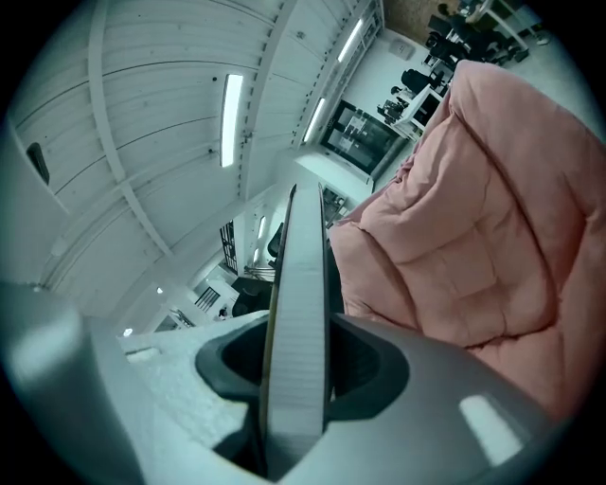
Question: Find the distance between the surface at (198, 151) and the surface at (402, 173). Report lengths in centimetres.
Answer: 247.0 centimetres

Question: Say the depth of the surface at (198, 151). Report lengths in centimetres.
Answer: 157.5 centimetres

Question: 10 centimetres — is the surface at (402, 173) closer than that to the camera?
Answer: No

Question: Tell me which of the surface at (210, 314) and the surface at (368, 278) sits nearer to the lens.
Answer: The surface at (368, 278)

